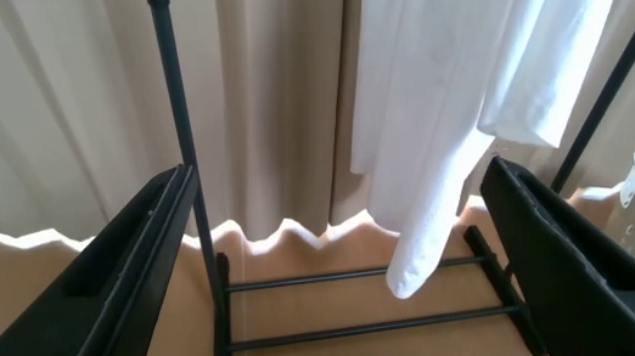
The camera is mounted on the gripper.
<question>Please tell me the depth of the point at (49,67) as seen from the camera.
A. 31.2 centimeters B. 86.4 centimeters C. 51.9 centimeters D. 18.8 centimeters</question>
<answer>B. 86.4 centimeters</answer>
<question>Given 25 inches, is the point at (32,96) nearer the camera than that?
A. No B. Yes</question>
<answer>A. No</answer>
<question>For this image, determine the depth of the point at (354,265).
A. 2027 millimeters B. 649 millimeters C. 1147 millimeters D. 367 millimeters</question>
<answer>C. 1147 millimeters</answer>
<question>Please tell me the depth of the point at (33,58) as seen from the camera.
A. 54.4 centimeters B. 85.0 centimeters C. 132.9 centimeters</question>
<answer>B. 85.0 centimeters</answer>
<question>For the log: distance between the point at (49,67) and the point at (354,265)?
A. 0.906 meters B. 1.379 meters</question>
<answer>A. 0.906 meters</answer>
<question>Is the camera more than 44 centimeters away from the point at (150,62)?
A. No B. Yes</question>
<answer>B. Yes</answer>
